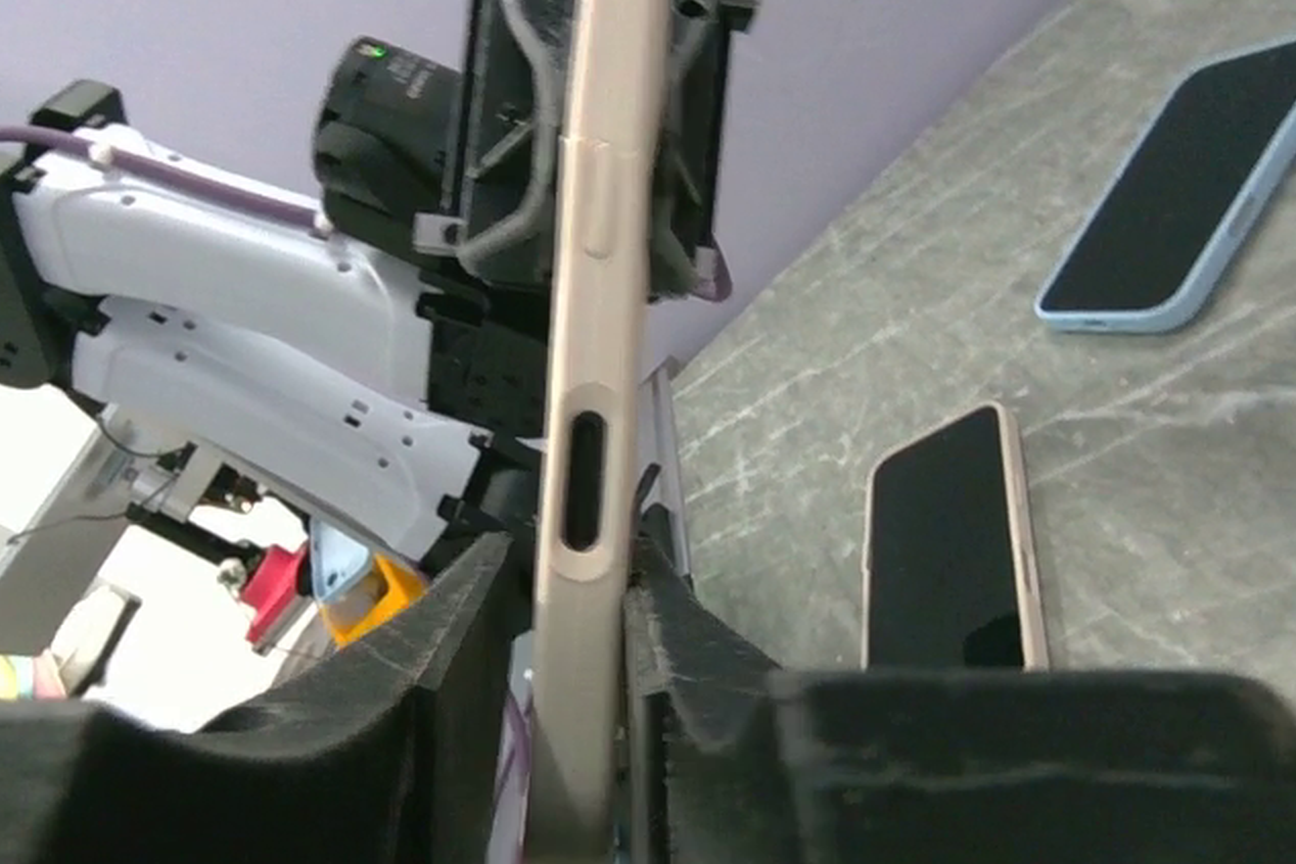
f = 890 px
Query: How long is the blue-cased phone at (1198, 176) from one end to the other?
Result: 15.2 cm
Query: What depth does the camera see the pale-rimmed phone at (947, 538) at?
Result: 37.0 cm
